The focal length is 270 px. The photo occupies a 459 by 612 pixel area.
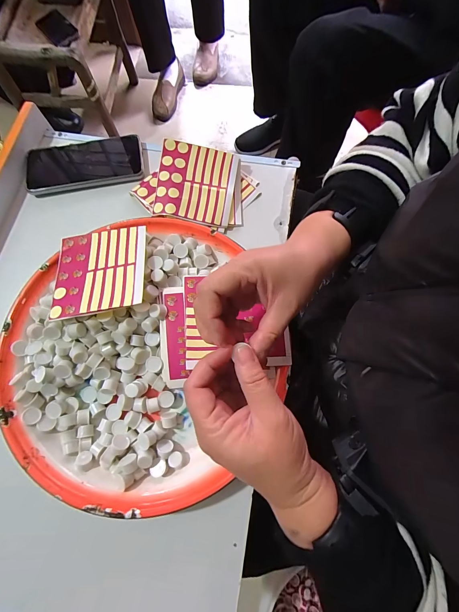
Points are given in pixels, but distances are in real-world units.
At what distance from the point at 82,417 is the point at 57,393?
1.51 inches

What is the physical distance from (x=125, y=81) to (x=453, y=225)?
135.2cm

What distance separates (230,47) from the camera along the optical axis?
3.837 ft

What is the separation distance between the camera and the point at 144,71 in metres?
1.146

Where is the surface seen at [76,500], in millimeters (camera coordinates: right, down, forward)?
(-146, 185, 256)

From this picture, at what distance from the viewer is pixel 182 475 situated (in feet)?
0.908

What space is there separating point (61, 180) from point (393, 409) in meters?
0.472

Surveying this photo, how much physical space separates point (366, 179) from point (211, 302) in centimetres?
19.1

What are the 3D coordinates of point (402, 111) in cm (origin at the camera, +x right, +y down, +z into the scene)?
(16.0, -18.1, 25.0)

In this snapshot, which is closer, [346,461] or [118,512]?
[346,461]

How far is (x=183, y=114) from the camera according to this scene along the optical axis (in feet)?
3.380

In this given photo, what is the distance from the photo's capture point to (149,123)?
104.5 cm

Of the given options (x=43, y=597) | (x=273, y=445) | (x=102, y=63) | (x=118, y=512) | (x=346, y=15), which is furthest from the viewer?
(x=102, y=63)

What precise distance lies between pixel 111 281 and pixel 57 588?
337mm

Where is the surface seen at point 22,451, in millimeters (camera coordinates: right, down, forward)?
(-206, 144, 267)

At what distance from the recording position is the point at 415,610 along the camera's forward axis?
16.6cm

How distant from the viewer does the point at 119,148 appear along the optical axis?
0.393m

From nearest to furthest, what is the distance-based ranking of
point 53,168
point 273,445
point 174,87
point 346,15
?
point 273,445 < point 53,168 < point 346,15 < point 174,87

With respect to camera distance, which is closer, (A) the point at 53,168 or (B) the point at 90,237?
(B) the point at 90,237

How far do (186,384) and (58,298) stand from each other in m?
0.190

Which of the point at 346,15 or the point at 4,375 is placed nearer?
the point at 4,375

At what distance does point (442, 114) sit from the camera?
8.51 inches

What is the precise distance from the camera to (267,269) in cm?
19.9
